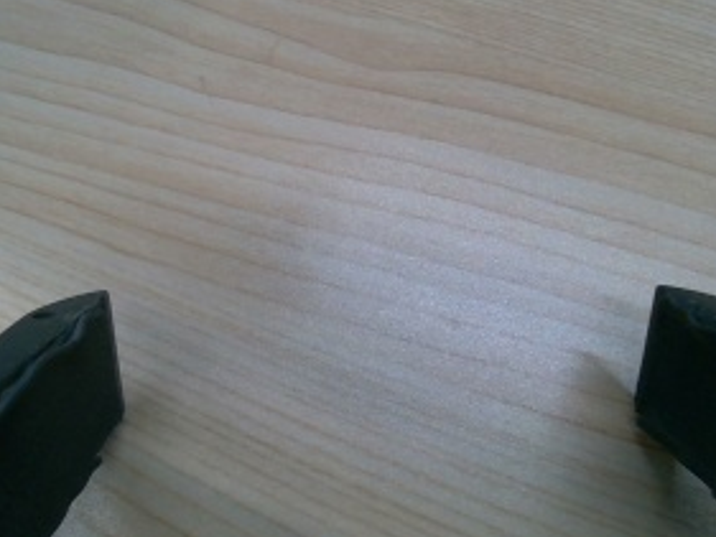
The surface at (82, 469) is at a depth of 3 inches.
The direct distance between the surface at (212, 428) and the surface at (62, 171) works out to 3 inches.
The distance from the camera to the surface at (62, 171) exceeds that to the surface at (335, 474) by 1 inch.
